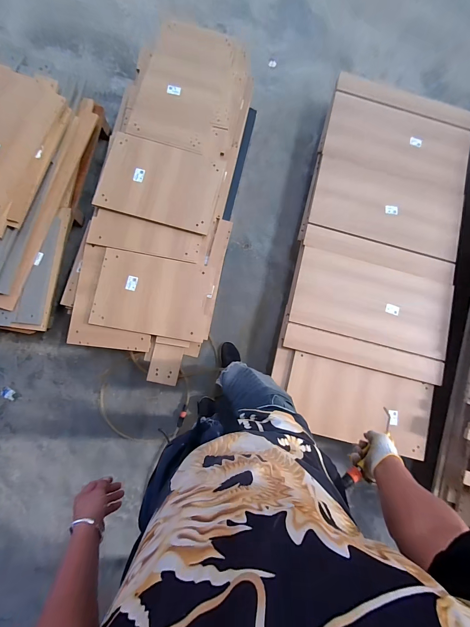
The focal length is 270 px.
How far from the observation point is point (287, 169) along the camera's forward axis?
1.415 metres

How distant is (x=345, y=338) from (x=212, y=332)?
610 mm

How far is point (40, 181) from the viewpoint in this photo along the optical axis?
43.65 inches

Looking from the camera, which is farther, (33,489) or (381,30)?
(381,30)

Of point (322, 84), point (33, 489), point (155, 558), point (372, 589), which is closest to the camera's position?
point (372, 589)

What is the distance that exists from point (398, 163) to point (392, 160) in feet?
0.096

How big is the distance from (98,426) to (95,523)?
868 millimetres

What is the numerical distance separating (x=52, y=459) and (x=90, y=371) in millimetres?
418

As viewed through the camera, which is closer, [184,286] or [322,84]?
[184,286]

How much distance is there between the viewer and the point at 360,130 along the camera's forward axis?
1312 mm

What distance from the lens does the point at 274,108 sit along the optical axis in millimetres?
1468

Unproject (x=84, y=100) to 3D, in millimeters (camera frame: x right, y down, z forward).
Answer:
(-699, -989, 1258)

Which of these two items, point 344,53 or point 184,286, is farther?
point 344,53

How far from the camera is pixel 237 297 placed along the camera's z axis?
1.362 meters

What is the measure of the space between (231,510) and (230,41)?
1.780 metres

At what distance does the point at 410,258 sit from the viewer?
1.198m

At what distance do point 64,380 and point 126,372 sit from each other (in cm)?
28.5

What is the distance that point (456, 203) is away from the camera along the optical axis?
4.133ft

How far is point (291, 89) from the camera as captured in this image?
4.980ft

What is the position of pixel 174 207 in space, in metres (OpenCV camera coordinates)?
(-0.265, -0.460, 1.180)

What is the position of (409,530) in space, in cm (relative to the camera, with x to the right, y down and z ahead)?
(24.9, 30.9, 38.6)

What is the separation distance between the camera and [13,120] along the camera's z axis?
3.454 ft

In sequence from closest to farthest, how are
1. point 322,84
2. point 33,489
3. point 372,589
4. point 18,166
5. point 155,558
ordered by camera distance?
point 372,589 < point 155,558 < point 18,166 < point 33,489 < point 322,84
